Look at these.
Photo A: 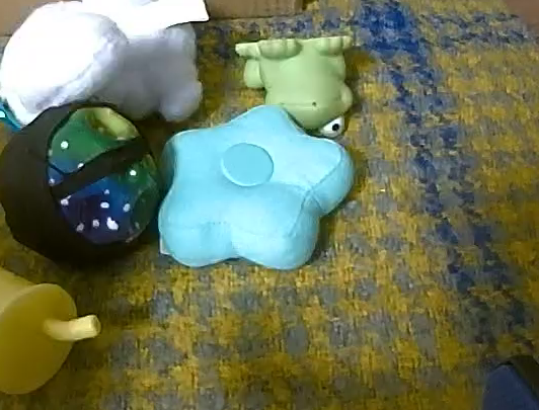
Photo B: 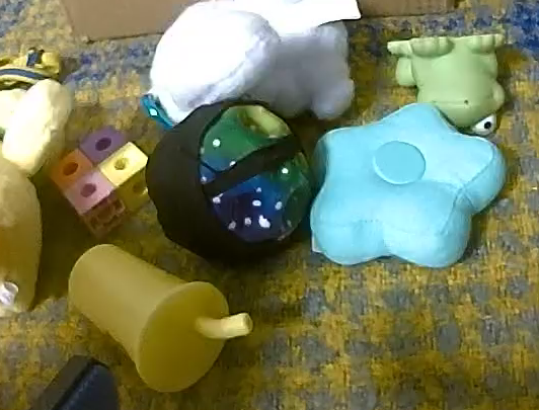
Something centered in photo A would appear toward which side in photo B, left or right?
right

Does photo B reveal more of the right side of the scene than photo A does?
no

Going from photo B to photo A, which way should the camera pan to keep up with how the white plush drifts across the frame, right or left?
left

